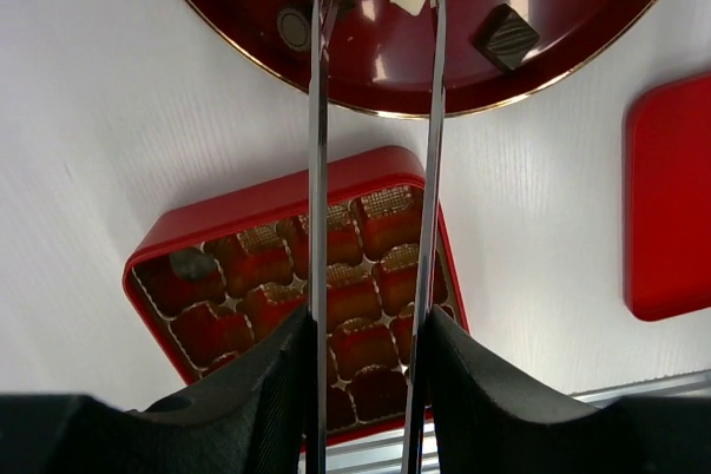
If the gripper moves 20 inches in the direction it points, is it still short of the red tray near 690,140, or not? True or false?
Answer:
false
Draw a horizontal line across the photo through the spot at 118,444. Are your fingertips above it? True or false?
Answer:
true
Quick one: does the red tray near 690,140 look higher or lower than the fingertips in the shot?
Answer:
higher
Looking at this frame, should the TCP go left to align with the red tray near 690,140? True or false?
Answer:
false
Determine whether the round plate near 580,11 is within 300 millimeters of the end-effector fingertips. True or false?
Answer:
true
